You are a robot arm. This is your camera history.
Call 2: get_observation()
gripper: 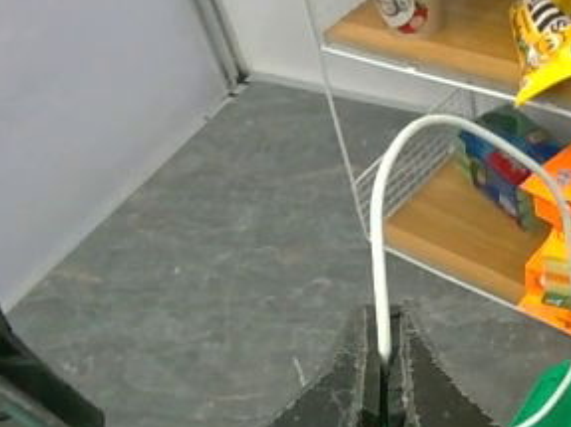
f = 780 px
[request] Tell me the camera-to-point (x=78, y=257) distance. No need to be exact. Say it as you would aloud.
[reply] ninety-four centimetres
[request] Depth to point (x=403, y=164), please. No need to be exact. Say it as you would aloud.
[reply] eighty-nine centimetres
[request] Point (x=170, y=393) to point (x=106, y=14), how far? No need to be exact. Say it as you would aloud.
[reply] fifty centimetres
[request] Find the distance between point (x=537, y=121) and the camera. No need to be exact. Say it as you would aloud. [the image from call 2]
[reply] seventy-eight centimetres
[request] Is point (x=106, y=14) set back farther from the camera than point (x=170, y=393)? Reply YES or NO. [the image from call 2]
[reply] YES
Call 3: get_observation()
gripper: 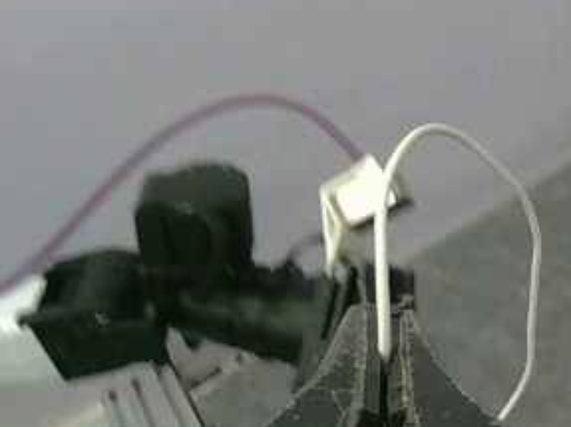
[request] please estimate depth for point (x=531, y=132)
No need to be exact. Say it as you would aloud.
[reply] one hundred seven centimetres
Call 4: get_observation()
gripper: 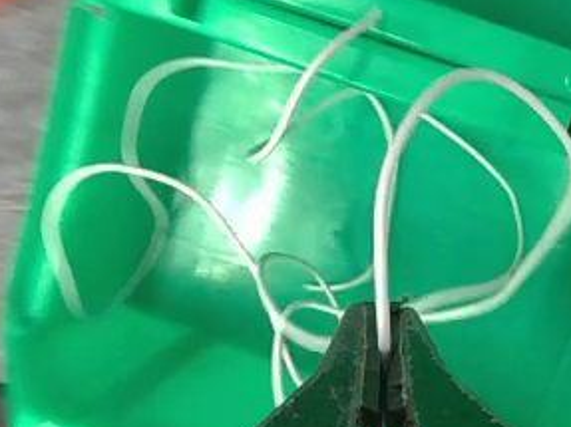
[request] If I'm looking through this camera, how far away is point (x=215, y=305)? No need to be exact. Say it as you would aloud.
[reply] twenty-seven centimetres
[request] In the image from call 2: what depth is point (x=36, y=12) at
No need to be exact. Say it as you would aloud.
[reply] ninety-three centimetres
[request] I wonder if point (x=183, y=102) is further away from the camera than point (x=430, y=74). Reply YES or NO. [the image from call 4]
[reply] YES
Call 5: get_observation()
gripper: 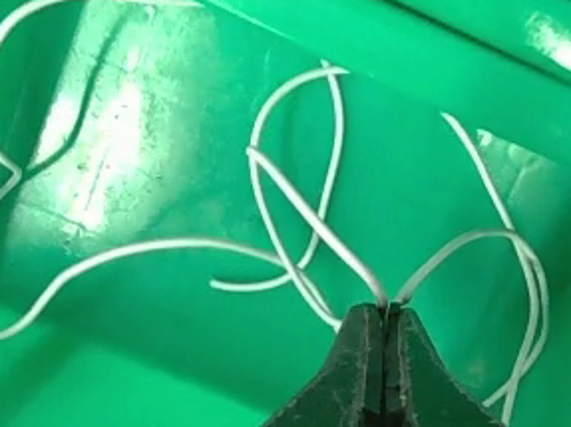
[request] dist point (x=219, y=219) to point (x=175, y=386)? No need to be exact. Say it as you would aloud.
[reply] four centimetres
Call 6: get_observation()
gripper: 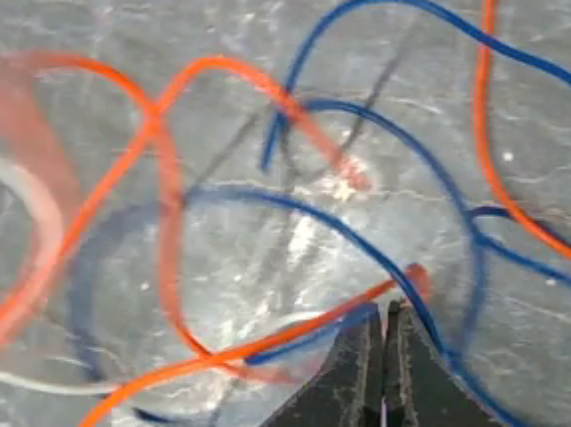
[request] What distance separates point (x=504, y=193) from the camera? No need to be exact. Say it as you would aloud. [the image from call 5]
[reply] nineteen centimetres
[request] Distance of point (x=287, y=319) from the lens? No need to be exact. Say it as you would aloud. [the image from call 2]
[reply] seventy-eight centimetres
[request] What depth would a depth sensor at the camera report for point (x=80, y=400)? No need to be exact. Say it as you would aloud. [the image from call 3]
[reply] ninety-six centimetres
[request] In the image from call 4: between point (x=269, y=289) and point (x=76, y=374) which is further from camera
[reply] point (x=269, y=289)
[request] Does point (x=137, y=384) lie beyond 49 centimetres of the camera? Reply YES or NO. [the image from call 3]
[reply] YES
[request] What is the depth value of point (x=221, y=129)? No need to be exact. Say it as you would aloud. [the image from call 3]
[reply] eighty-nine centimetres
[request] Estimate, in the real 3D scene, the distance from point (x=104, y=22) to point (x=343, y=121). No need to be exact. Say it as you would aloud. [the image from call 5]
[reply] six centimetres
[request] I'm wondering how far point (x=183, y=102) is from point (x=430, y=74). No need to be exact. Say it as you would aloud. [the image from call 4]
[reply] eleven centimetres
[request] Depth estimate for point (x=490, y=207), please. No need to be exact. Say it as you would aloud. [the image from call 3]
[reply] one hundred centimetres
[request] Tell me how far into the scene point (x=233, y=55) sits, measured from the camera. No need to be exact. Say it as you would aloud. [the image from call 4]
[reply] twenty-five centimetres
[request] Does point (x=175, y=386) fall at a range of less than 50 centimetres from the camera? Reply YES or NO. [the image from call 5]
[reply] YES
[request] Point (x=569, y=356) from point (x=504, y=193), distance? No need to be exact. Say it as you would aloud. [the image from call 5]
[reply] four centimetres
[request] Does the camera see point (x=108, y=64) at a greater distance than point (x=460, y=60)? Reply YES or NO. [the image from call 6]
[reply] YES
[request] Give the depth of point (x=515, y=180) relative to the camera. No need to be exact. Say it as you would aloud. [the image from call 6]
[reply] seventeen centimetres
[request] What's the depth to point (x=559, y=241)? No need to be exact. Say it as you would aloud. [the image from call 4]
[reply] twenty-three centimetres
